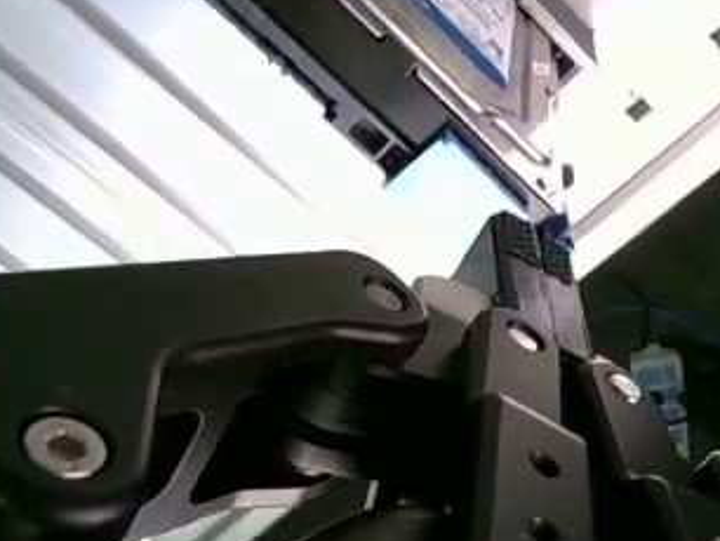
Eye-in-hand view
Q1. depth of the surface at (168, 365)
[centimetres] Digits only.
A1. 8.9

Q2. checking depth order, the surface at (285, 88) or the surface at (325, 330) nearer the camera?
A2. surface at (325, 330)

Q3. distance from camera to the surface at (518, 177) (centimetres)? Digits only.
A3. 20.2

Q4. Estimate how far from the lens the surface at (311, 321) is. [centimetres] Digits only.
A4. 10.4

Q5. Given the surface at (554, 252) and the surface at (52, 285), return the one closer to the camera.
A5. surface at (52, 285)

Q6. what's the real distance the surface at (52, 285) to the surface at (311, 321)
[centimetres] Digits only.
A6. 2.7

